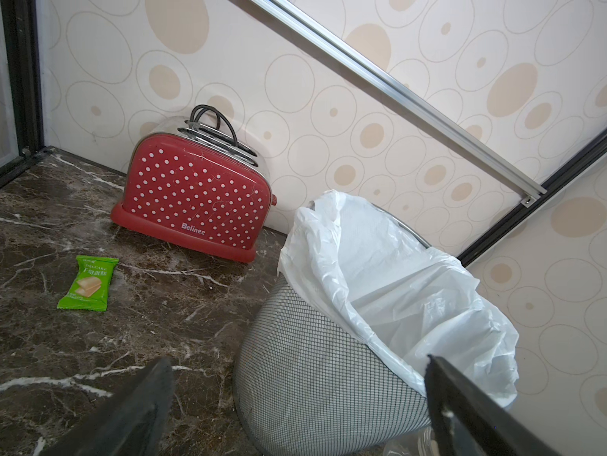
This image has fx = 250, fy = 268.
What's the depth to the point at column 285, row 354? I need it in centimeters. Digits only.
27

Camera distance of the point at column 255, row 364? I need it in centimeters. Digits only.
32

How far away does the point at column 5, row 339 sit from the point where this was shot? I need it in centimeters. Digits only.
29

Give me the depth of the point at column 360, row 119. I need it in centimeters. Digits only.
59

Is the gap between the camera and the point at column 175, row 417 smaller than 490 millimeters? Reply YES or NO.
YES

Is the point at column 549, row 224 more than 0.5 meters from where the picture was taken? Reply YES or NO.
YES

